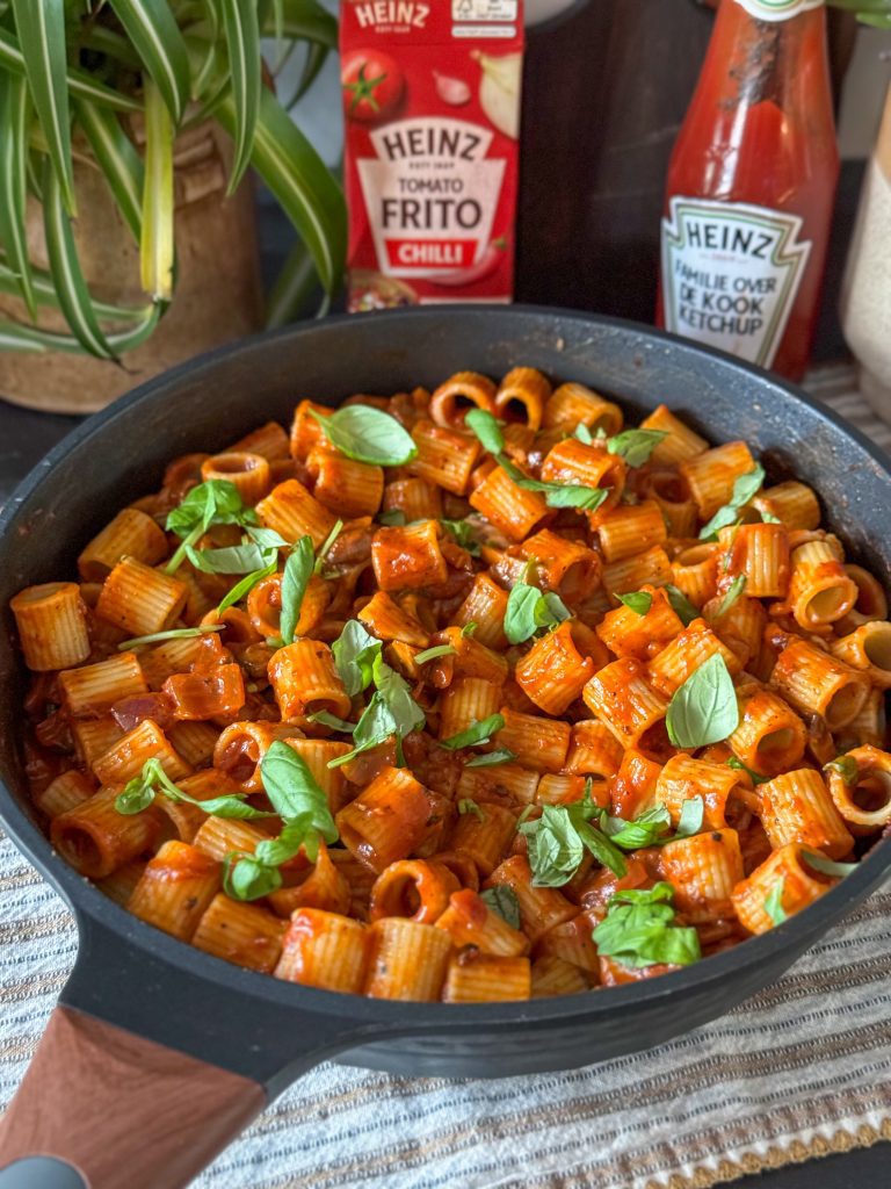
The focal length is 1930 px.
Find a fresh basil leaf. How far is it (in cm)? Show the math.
Pixel: (296, 585)
Opposite edges: (284, 641), (305, 537)
Size in the image = sqrt((305 - 284)^2 + (641 - 537)^2) = 106 px
Real size: about 3.4 cm
Distance = focal length * real size / size in the image = 1930 * 3.4 / 106 = 61.9 cm
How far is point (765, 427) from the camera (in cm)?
68.3
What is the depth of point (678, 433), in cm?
69.4
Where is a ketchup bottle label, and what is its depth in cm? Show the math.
Pixel: (731, 275)
Opposite edges: (704, 200), (762, 366)
Size in the image = sqrt((762 - 704)^2 + (366 - 200)^2) = 176 px
Real size: about 6.8 cm
Distance = focal length * real size / size in the image = 1930 * 6.8 / 176 = 74.6 cm
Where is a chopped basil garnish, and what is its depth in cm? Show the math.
Pixel: (645, 930)
Opposite edges: (601, 921), (698, 944)
Size in the image = sqrt((698 - 601)^2 + (944 - 921)^2) = 100 px
Real size: about 2.8 cm
Distance = focal length * real size / size in the image = 1930 * 2.8 / 100 = 54.0 cm
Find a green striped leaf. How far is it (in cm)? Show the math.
Pixel: (158, 199)
Opposite edges: (158, 87), (160, 301)
Size in the image = sqrt((160 - 158)^2 + (301 - 87)^2) = 214 px
Real size: about 7.7 cm
Distance = focal length * real size / size in the image = 1930 * 7.7 / 214 = 69.4 cm
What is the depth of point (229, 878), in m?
0.552
